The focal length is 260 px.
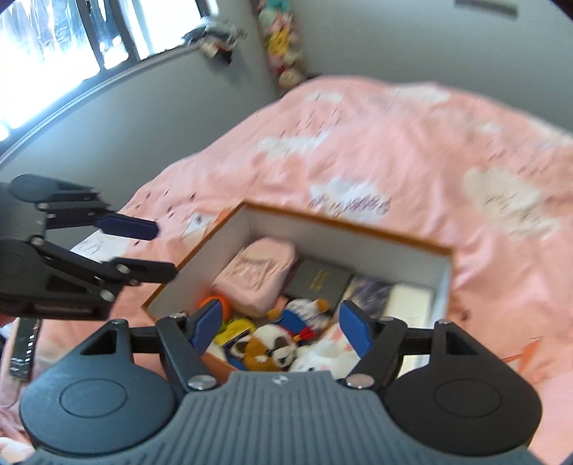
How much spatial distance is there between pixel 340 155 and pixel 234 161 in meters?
0.273

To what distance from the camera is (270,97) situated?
200.8 centimetres

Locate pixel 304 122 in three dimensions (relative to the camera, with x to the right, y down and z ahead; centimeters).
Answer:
(7.0, -37.0, 78.3)

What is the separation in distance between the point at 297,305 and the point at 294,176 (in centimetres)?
31.3

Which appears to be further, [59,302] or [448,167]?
[448,167]

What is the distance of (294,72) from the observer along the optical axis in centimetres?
181.2

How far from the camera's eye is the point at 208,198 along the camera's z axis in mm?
537

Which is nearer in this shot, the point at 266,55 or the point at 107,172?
the point at 107,172

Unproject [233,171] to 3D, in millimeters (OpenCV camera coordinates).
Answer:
(-110, -158, 589)

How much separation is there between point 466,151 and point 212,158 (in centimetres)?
63.0

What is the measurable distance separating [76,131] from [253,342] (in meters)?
1.392

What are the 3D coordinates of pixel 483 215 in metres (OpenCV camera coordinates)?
(0.344, -0.043, 0.364)

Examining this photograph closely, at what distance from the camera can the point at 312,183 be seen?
1.682ft

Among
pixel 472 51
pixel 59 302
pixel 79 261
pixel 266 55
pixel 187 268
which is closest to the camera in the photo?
pixel 59 302

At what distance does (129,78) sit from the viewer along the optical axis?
1.097 meters

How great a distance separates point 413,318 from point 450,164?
30.2 centimetres

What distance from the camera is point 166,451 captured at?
0.108 ft

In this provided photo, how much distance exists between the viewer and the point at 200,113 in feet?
5.110

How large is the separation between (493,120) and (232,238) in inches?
33.76

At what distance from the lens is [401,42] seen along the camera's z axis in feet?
4.236

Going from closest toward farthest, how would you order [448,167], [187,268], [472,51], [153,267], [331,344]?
[153,267], [331,344], [187,268], [448,167], [472,51]

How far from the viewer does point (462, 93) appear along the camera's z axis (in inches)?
28.81

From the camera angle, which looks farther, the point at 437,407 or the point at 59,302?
the point at 59,302
